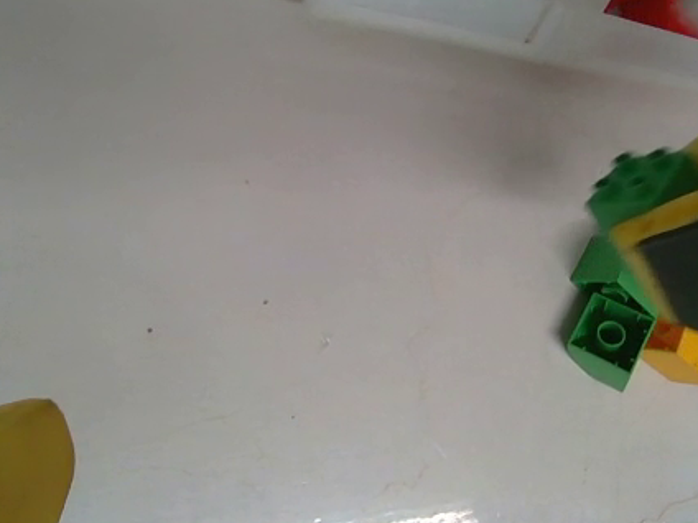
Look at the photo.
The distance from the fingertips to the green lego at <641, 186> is 18cm.
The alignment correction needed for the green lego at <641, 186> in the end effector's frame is 10cm to the right and 3cm down.
